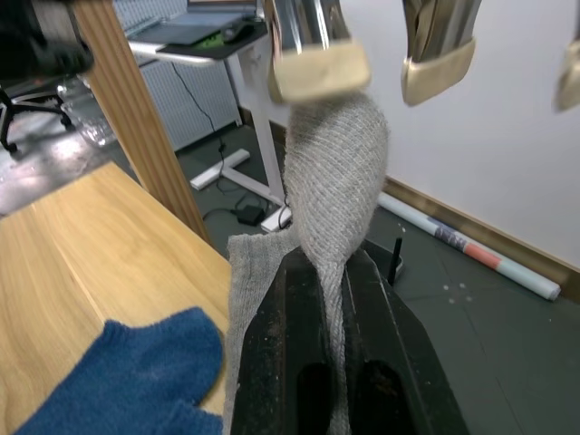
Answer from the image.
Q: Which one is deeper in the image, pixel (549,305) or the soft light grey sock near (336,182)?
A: pixel (549,305)
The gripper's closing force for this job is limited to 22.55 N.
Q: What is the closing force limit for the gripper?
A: The closing force is limited to 22.55 N.
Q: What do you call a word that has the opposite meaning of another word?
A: A word with the opposite meaning is called an antonym.
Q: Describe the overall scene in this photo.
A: A black gripper holds a grey knitted sock up near a row of metal clips with pale tips. A blue fabric item lies on a wooden table to the left. Behind them are a dark floor, a white wall, a small desk with a laptop and a long rolled tube.
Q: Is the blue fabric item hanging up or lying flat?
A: Lying flat
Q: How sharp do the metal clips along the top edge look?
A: Somewhat blurry
